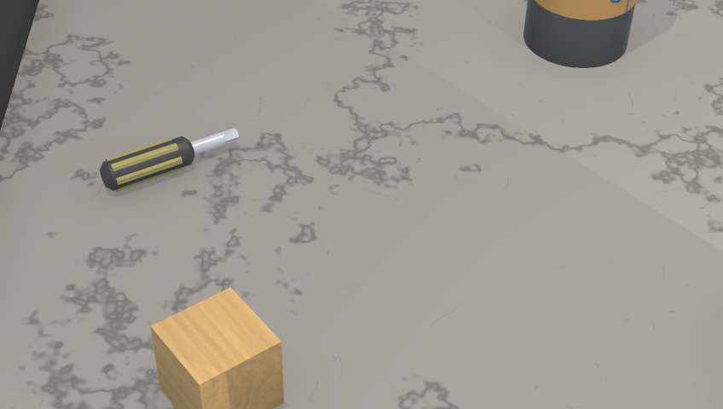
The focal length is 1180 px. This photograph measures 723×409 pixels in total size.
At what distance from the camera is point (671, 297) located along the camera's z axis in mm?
667

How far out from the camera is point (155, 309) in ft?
2.145

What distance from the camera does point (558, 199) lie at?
730 mm

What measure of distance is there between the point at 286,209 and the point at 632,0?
0.293 metres

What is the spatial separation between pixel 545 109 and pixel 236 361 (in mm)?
331

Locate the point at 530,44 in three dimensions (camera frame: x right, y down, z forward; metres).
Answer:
(0.123, -0.116, 0.853)

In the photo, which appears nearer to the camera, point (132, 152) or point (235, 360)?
point (235, 360)

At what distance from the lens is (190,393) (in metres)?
0.571

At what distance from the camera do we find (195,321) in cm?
58.4

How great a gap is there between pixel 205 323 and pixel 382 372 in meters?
0.101

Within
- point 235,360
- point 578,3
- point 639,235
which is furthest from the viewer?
point 578,3

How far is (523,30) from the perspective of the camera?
0.869m

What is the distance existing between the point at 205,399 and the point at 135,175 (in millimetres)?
204

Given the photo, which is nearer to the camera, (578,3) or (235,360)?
(235,360)

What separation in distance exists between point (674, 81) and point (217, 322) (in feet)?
1.336

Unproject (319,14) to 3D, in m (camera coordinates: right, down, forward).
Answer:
(-0.032, -0.143, 0.887)

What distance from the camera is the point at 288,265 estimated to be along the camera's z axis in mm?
682

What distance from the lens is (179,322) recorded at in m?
0.584

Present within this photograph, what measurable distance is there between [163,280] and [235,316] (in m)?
0.099

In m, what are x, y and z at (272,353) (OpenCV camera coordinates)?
(-0.044, 0.073, 0.576)

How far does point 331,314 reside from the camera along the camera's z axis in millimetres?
653

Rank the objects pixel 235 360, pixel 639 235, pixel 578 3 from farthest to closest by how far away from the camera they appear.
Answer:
pixel 578 3, pixel 639 235, pixel 235 360

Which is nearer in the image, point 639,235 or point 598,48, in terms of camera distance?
point 639,235
